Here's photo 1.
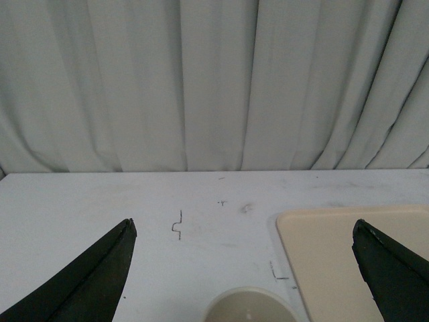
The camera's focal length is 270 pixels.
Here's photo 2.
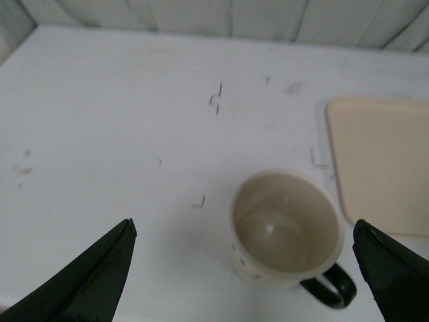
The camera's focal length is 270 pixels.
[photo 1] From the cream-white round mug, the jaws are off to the left as seen in the photo.
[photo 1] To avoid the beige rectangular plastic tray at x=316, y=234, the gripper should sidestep left.
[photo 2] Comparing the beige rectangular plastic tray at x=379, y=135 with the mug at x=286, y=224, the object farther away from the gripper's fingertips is the beige rectangular plastic tray.
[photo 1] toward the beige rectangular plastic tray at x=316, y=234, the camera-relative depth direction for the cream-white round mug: farther
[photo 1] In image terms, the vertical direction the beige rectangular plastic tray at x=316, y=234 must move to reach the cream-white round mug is down.
